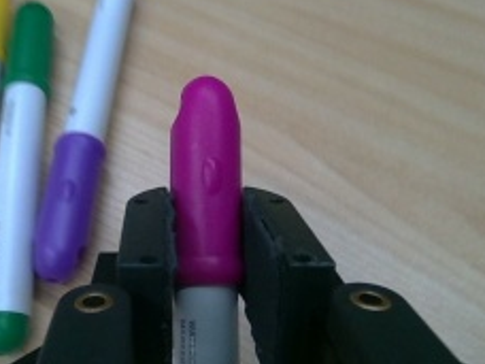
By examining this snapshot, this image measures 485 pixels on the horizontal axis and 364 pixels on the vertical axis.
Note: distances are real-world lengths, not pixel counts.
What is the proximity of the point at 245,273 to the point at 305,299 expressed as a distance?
22 mm

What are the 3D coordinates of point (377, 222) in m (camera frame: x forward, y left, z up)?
(0.159, -0.043, -0.013)

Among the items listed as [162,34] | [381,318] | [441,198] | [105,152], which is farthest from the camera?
[162,34]

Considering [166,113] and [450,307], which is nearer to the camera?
[450,307]

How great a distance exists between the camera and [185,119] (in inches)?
4.36

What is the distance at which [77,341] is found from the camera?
5.8 centimetres

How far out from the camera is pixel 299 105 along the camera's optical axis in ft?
0.593

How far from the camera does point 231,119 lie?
0.112 metres

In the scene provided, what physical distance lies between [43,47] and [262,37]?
0.089 metres

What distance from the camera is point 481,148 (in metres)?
0.181

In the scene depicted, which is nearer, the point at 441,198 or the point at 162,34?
the point at 441,198

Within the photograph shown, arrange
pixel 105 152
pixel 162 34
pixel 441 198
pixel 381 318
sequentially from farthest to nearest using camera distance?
1. pixel 162 34
2. pixel 441 198
3. pixel 105 152
4. pixel 381 318

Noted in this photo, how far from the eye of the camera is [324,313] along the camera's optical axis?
0.252 ft

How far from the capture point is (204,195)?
9.9 centimetres

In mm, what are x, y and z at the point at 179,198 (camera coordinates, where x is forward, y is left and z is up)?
(101, 14, -4)

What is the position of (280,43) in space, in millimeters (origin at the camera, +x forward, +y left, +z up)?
(197, -14, 57)

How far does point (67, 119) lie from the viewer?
14.7cm

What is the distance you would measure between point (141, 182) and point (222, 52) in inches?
2.71

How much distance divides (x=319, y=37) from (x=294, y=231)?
0.137 metres

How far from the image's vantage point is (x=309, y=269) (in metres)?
0.075

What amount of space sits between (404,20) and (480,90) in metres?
0.044

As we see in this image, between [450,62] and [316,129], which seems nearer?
[316,129]

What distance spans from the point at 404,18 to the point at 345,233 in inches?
4.35
